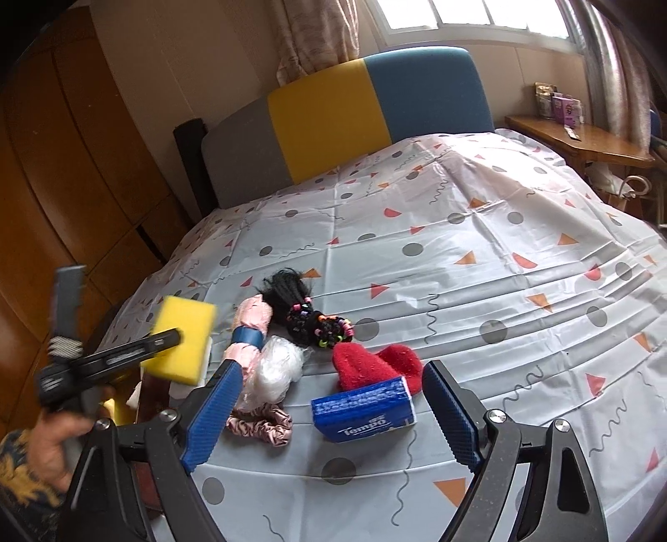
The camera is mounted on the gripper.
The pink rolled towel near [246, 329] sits 0.290 m from the camera.
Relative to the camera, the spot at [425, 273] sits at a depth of 0.307 m.
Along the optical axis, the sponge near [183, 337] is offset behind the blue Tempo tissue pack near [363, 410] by 0.089 m.
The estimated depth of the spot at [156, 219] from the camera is 1.144 m.
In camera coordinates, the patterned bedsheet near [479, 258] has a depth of 0.288 m.
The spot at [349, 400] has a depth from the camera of 0.175 m.
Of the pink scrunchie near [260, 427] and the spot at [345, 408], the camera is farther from the pink scrunchie near [260, 427].
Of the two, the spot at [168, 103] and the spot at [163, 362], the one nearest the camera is the spot at [163, 362].
